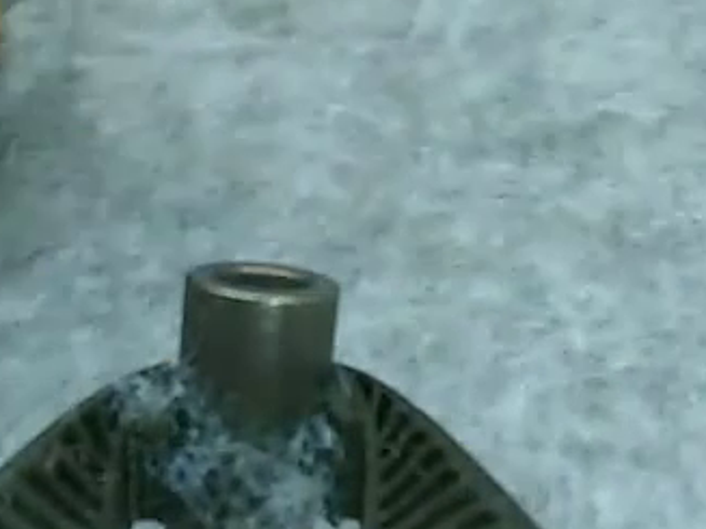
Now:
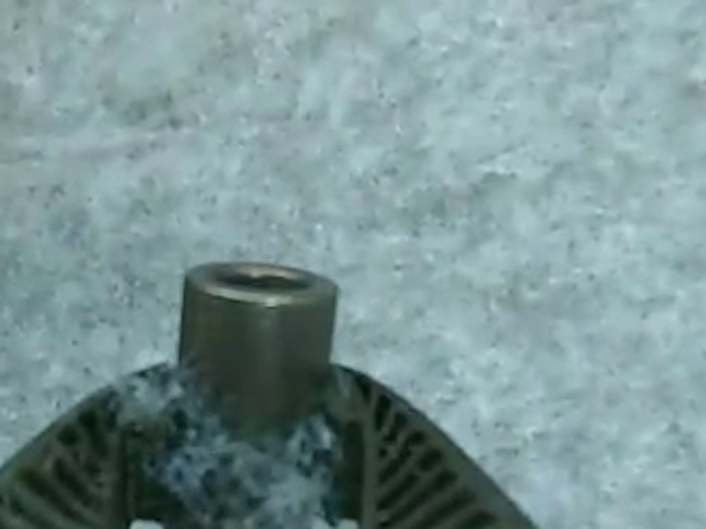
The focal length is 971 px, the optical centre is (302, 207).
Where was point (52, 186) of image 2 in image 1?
[157, 84]
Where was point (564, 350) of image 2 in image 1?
[662, 291]
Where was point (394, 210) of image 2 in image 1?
[503, 138]
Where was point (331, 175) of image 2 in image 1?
[442, 98]
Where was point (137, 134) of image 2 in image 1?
[247, 39]
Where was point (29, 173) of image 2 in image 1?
[134, 69]
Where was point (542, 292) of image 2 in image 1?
[645, 232]
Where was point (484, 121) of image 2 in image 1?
[604, 58]
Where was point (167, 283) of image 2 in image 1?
[268, 192]
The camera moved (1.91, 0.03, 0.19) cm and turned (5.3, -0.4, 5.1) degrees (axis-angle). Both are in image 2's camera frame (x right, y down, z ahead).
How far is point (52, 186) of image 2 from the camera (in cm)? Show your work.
In image 1: (157, 84)
Lens distortion: small
With the camera's turn undone = (157, 84) rotated by (-5.3, 0.4, -5.1) degrees = (159, 187)
Disparity in x = 159 - 52 = 107 px
Pixels from centre = 159 - 302 = -143 px
Depth = (focal length · move right - pixels from centre · move ahead) / disparity = (971 · 1.91 - (-143) · 0.19) / 107 = (1854.61 - (-27.17)) / 107 = 1881.78 / 107 = 17.6 cm
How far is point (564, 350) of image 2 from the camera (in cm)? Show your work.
In image 1: (662, 291)
Lens distortion: small
With the camera's turn undone = (662, 291) rotated by (-5.3, 0.4, -5.1) degrees = (684, 349)
Disparity in x = 684 - 564 = 120 px
Pixels from centre = 684 - 302 = 382 px
Depth = (focal length · move right - pixels from centre · move ahead) / disparity = (971 · 1.91 - 382 · 0.19) / 120 = (1854.61 - 72.58) / 120 = 1782.03 / 120 = 14.9 cm
